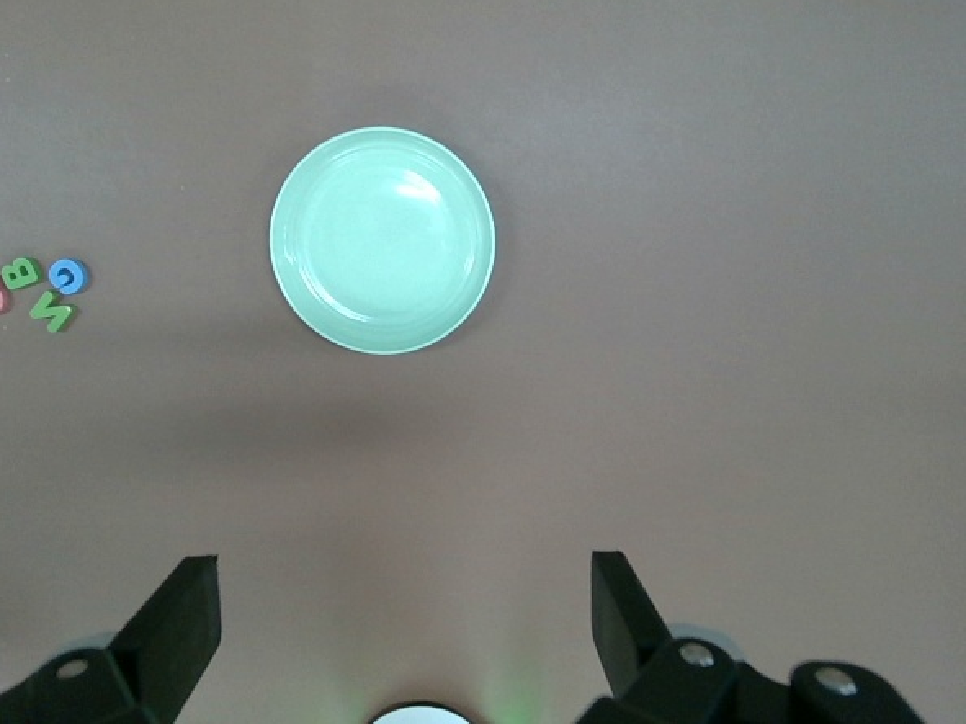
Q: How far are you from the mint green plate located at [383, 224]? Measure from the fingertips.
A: 44.6 cm.
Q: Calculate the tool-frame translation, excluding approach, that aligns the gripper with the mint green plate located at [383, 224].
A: Left by 4.3 cm, up by 11.1 cm.
